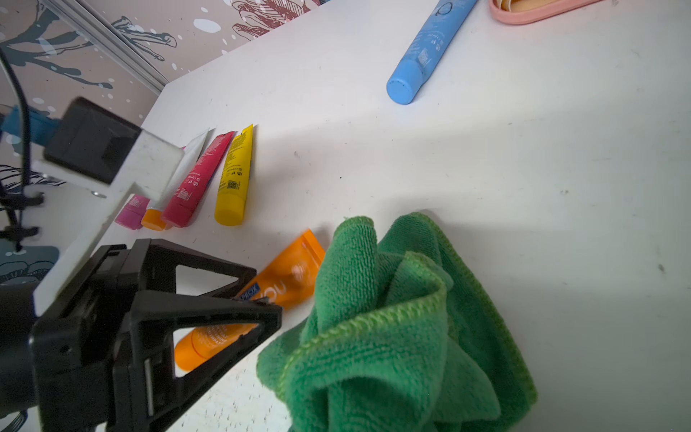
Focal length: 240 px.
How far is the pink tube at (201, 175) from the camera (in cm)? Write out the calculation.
Actual size ≈ 13.4 cm
Edge pixels: (171, 224), (229, 132)
Size in pixels = √((229 − 171)² + (224 − 132)²) = 109 px
Distance from the camera = focal length × actual size / size in pixels = 240 × 13.4 / 109 = 29.5 cm
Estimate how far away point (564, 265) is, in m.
0.123
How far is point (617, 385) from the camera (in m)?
0.105
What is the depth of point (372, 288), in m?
0.072
